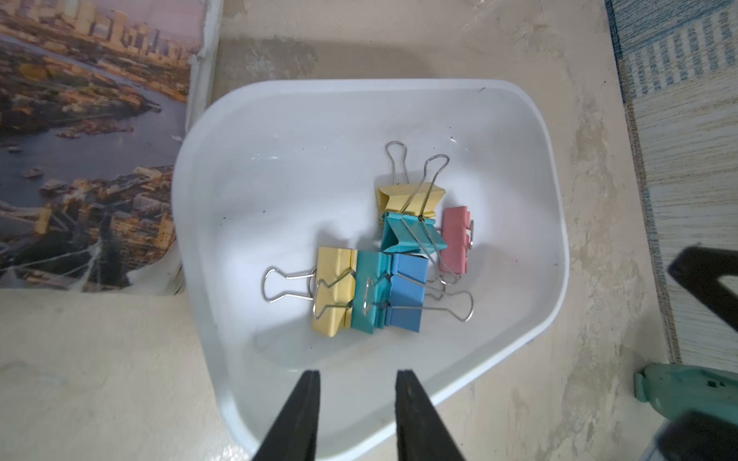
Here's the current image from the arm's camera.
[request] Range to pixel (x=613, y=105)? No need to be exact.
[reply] ~41 centimeters.
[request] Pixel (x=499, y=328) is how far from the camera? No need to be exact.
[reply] ~20 centimeters.
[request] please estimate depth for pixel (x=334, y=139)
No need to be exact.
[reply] ~19 centimeters.
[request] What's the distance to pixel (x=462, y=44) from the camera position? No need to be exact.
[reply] ~26 centimeters.
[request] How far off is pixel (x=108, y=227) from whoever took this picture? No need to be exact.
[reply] ~12 centimeters.
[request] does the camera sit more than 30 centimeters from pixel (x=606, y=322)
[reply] Yes.
